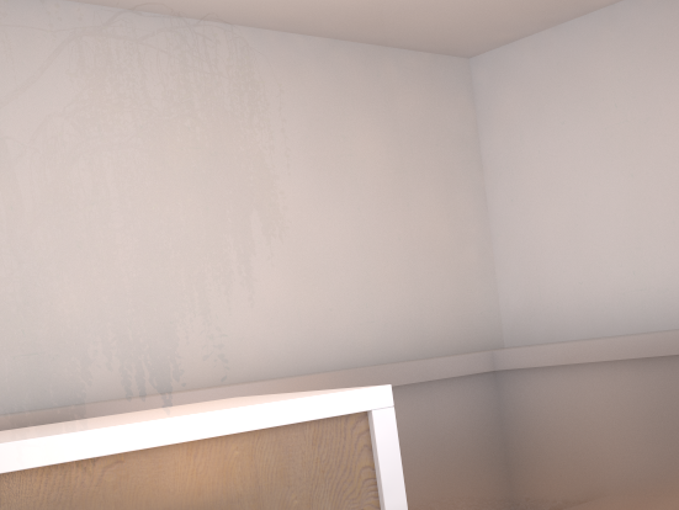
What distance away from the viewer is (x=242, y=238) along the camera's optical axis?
1985 millimetres

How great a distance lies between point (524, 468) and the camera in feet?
7.32

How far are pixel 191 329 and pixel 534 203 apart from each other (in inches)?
31.5

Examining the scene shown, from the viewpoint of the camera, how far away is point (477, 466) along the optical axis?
217 centimetres

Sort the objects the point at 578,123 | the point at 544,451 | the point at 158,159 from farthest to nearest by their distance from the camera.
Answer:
the point at 578,123
the point at 544,451
the point at 158,159

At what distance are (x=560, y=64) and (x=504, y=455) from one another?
90cm

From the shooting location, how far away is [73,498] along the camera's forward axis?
178 cm

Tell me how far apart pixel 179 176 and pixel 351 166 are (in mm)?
318

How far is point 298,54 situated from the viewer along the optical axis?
82.5 inches

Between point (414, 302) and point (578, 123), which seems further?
point (578, 123)

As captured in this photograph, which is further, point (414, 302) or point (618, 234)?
point (618, 234)

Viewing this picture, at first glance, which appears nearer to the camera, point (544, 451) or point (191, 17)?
point (191, 17)

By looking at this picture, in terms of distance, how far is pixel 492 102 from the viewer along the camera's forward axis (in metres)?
2.32

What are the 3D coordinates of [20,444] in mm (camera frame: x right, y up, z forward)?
(-434, -284, 1763)

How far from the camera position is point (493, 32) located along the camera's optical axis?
2.34 meters

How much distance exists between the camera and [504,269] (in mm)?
2275

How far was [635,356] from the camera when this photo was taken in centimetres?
245

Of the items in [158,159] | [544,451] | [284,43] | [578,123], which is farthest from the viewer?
[578,123]

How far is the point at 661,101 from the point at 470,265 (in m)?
0.77

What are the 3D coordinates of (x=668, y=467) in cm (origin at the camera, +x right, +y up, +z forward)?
(77, -51, 247)

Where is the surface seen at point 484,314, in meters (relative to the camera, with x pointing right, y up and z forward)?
(0.28, -0.12, 2.23)

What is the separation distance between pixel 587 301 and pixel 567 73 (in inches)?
20.6

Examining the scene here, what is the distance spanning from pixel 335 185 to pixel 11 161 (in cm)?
51
